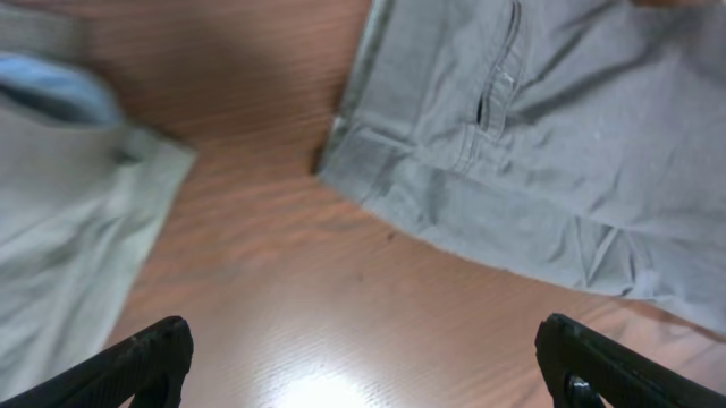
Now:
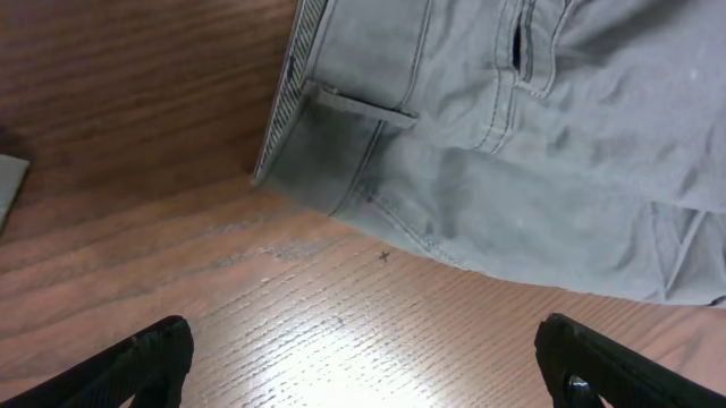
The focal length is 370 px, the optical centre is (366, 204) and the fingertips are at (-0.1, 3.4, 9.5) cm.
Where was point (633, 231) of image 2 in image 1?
[562, 236]
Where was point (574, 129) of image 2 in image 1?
[515, 162]
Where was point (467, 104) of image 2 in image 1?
[445, 141]
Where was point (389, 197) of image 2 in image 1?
[396, 195]
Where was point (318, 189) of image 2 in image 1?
[354, 186]
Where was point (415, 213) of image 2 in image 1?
[412, 207]
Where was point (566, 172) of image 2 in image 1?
[510, 188]
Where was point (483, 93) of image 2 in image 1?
[456, 135]
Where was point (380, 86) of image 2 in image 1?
[395, 127]
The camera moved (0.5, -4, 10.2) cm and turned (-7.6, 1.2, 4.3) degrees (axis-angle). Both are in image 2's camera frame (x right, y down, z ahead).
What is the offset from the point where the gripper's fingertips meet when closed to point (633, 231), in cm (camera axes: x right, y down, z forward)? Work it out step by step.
Same point in image 1: (562, 236)
Lens distortion: small
Without the rotation = (562, 236) rotated by (7.6, -1.2, -4.3) degrees = (552, 172)
Disparity in x = 552 - 633 = -81 px
Pixels from centre = 552 - 366 = 186 px
Depth = (focal length · move right - pixels from centre · move ahead) / disparity = (370 · 0.5 - 186 · 10.2) / (-81) = (185 - 1897.2) / (-81) = -1712.2 / (-81) = 21.1 cm
Right of the camera ≈ 15.4 cm
Down from the camera ≈ 1.6 cm
From the fingertips = (right, down, depth) - fingertips = (15.4, 1.6, 21.1) - (-0.1, 3.4, 9.5) = (15.5, -1.8, 11.6) cm
Between the fingers? no
